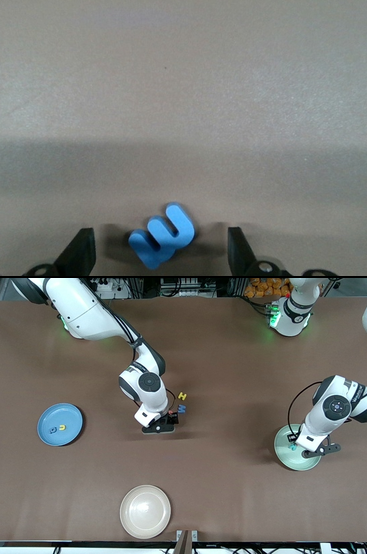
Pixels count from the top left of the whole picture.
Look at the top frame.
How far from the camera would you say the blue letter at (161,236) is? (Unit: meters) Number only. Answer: 0.15
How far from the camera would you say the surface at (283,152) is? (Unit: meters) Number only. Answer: 0.16
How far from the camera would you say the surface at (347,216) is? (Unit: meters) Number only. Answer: 0.16
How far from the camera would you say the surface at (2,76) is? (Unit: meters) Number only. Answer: 0.16
